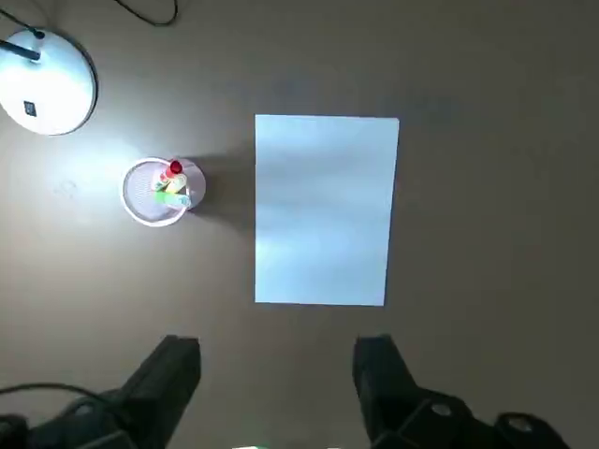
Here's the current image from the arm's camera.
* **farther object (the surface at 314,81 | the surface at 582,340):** the surface at 582,340
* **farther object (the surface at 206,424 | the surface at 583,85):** the surface at 206,424
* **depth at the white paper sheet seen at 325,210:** 0.564 m
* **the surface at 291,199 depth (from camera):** 0.560 m
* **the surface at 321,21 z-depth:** 0.504 m
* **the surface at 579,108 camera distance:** 0.533 m
